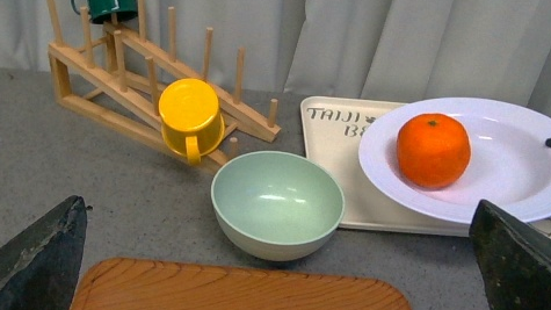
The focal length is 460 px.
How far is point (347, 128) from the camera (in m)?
0.691
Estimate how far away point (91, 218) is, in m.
0.507
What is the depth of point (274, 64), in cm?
73.8
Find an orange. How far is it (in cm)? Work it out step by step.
Location: (434, 151)
Endpoints: (433, 113), (433, 188)
Size in the image = 188 - 113 = 75 px
Real size ≈ 8.4 cm
Depth = focal length × real size / size in the image = 460 × 8.4 / 75 = 51.5 cm
